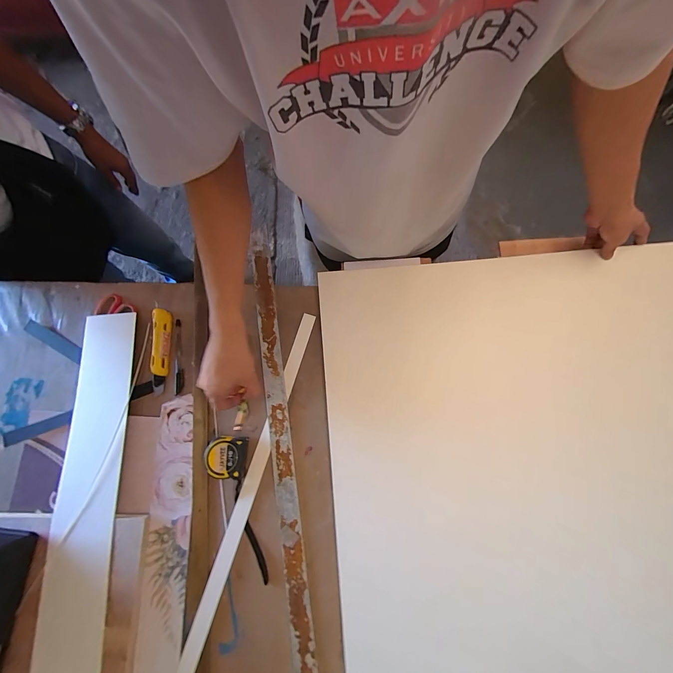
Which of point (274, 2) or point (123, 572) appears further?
point (123, 572)

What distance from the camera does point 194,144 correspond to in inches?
12.11

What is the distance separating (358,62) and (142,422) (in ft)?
1.99

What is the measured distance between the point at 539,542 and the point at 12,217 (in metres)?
1.16

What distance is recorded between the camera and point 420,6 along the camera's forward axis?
0.18 meters

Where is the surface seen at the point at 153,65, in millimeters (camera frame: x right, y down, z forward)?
(-133, -198, 215)

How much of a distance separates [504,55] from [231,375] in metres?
0.43

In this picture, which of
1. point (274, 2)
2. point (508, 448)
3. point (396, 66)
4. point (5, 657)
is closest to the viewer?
point (274, 2)

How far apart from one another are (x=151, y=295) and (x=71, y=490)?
0.36 m

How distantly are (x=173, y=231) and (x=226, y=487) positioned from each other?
1.41 metres

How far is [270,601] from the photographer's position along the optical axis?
0.48m

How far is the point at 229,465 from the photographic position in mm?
490

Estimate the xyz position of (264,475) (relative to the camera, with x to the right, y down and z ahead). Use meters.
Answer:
(-0.125, 0.243, 0.518)

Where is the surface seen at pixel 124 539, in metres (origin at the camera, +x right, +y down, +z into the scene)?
(-0.343, 0.329, 0.479)

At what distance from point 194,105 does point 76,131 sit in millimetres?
651

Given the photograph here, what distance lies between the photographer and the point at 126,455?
1.691ft

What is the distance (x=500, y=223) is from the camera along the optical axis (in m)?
1.51

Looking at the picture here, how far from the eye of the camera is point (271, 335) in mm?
569

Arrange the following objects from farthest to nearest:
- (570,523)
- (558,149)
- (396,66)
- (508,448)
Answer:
(558,149), (508,448), (570,523), (396,66)

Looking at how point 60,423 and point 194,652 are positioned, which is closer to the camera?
point 194,652

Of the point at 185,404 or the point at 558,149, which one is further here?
the point at 558,149

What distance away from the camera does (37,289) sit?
595mm

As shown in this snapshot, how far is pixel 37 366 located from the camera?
563 millimetres
